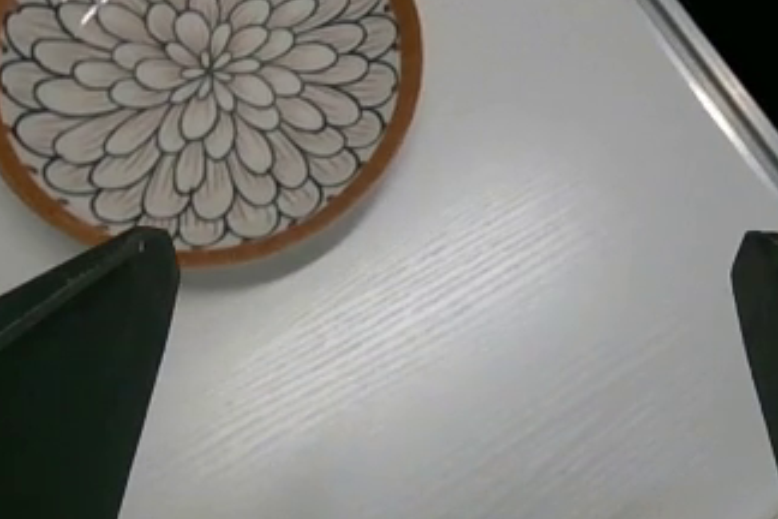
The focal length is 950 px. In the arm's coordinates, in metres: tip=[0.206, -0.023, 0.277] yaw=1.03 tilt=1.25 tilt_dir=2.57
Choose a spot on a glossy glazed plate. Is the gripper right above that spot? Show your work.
Glossy glazed plate: at (195, 39)
Spot straight below the gripper: (388, 421)
Offset right in the image ≈ -0.099 m
Offset up in the image ≈ 0.181 m
Image right, in the arm's axes = (cos(yaw), sin(yaw)) = (cos(1.03), sin(1.03)) = (0.515, 0.857)
Image up, in the arm's axes = (-sin(yaw), cos(yaw)) = (-0.857, 0.515)
Move = offset right · image right + offset up · image up = -0.099 · (0.515, 0.857) + 0.181 · (-0.857, 0.515) = (-0.206, 0.008) m
Target = tip + move = (0.206, -0.023) + (-0.206, 0.008) = (0.000, -0.015) m
Distance to move = √((-0.206)² + 0.008²) = 0.206 m
Lined up (within 0.02 m)? 0.206 ≥ 0.02, so no
